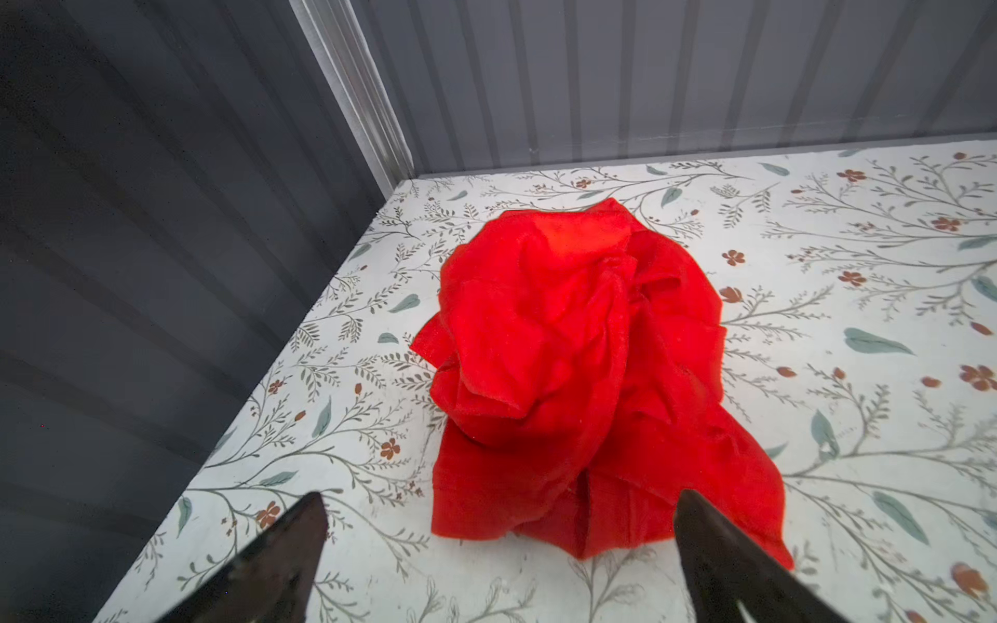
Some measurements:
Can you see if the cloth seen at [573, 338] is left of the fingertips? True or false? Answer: false
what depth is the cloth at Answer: about 212 millimeters
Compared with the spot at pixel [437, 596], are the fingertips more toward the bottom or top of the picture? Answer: top
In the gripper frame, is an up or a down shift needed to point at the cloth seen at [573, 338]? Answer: down
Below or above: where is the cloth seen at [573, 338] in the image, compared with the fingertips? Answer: above
